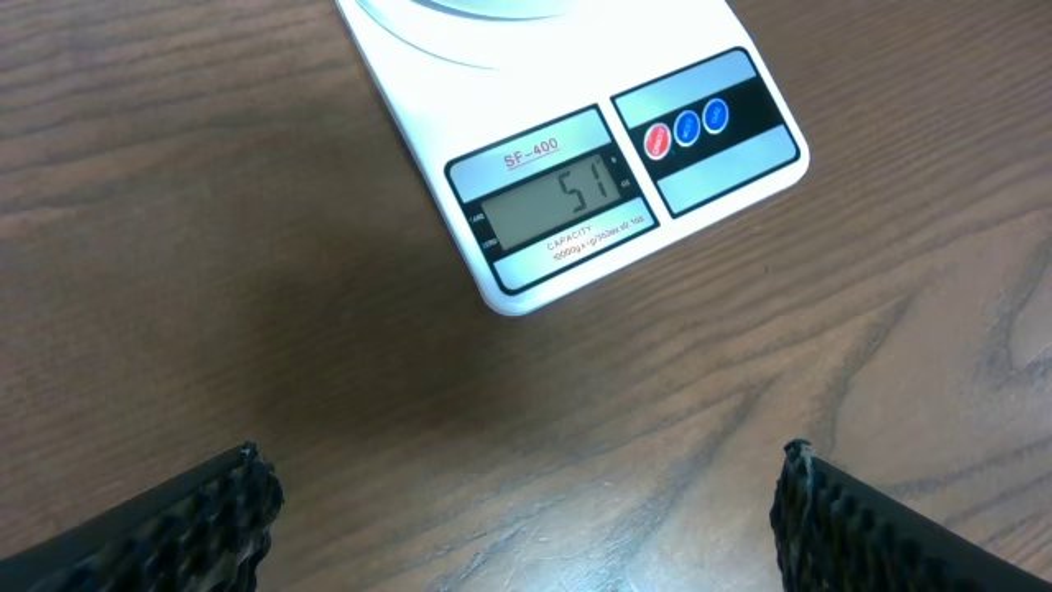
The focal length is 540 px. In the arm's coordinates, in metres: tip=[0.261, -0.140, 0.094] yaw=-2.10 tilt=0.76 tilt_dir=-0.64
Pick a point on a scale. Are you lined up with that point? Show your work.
Scale: at (597, 124)
Where the gripper would land if lowered straight down: (497, 474)
Gap right in the picture: about 0.035 m
Gap up in the picture: about 0.130 m
Picture right, in the arm's axes = (cos(yaw), sin(yaw)) = (cos(-2.10), sin(-2.10)) = (-0.505, -0.863)
Picture up, in the arm's axes = (-sin(yaw), cos(yaw)) = (0.863, -0.505)
Move = gap right * picture right + gap up * picture up = 0.035 * (-0.505, -0.863) + 0.130 * (0.863, -0.505) = (0.095, -0.096) m
Goal = tip + move = (0.261, -0.140) + (0.095, -0.096) = (0.356, -0.236) m
Distance to move = sqrt(0.095^2 + (-0.096)^2) = 0.135 m
Lined up (within 0.02 m)? 0.135 >= 0.02, so no
